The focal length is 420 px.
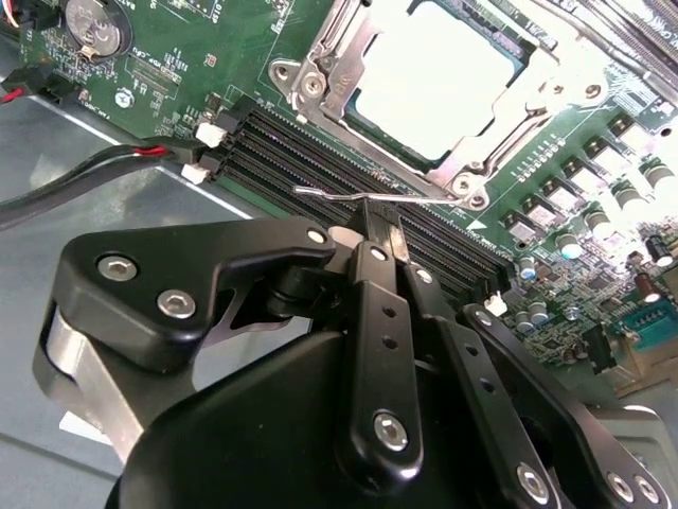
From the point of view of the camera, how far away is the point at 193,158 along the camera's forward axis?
162mm

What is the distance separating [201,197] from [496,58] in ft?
0.426

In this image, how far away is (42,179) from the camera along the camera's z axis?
15.3cm

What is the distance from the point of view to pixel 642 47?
0.426 feet

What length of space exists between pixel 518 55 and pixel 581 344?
15.9cm

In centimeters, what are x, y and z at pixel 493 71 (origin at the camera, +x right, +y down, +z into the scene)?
(5.1, -5.9, 13.6)

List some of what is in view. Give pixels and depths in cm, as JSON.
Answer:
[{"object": "thin lever", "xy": [329, 197], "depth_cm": 18.4}]

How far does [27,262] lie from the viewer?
5.17 inches

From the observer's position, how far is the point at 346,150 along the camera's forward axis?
170mm

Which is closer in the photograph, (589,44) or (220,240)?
(220,240)

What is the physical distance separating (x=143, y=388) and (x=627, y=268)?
0.201 meters

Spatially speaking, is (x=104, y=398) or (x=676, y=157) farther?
(x=676, y=157)

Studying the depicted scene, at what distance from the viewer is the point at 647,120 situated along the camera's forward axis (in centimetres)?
14.5

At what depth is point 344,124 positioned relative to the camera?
0.519 feet

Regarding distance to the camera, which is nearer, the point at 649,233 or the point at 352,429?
the point at 352,429

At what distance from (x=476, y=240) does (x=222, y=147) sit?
11.7 cm

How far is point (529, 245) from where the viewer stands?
187 mm

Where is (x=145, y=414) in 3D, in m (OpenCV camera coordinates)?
(-0.029, 0.025, 0.063)
